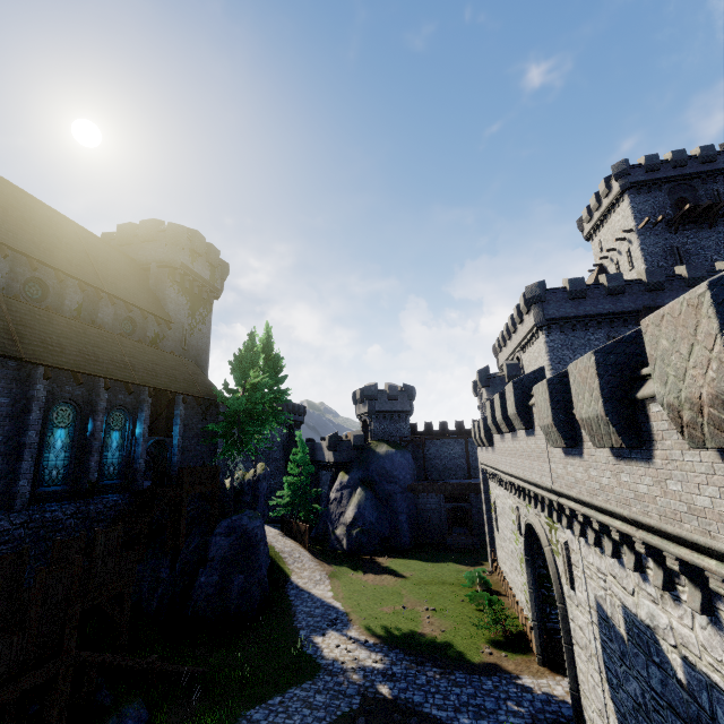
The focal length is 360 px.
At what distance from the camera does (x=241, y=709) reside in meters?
13.1

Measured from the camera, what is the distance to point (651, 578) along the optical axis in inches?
287

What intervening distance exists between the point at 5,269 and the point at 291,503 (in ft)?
102

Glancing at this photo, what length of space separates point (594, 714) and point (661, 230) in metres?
43.0

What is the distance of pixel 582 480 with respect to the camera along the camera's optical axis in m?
9.10

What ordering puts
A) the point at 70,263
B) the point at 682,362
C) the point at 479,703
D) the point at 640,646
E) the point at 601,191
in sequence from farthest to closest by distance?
the point at 601,191 → the point at 70,263 → the point at 479,703 → the point at 640,646 → the point at 682,362

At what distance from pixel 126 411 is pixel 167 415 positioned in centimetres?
331

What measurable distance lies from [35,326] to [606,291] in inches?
1535

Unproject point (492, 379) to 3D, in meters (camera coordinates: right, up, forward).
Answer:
(13.58, -1.82, 37.62)

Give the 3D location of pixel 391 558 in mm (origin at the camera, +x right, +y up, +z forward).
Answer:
(2697, -17655, 32562)

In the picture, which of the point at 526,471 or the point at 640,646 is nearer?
the point at 640,646

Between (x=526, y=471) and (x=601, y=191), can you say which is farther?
(x=601, y=191)

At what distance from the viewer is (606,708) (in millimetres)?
9938

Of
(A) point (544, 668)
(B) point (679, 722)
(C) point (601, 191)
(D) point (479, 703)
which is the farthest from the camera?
(C) point (601, 191)

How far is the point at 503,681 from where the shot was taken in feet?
50.7

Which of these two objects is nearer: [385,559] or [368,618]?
[368,618]

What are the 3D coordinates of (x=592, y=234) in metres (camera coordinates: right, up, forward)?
(30.09, 16.63, 47.31)

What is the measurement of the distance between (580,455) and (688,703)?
180 inches

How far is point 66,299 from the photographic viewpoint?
20.2 m

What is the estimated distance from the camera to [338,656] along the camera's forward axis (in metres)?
17.8

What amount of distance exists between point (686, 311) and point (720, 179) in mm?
50105

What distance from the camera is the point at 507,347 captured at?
148 feet

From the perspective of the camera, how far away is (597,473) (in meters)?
8.16
